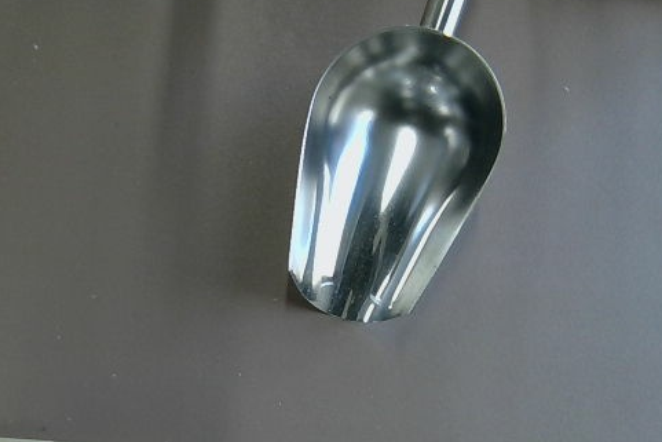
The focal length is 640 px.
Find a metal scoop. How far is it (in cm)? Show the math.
Location: (405, 123)
Edge pixels: (315, 305), (459, 17)
Span in pixels = sqrt((459 - 315)**2 + (305 - 17)**2) = 322 px
Real span ~ 16.9 cm
Depth = focal length * real span / span in pixels = 640 * 16.9 / 322 = 33.6 cm
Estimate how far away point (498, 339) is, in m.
0.345
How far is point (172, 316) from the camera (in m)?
0.345
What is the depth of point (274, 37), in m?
0.361
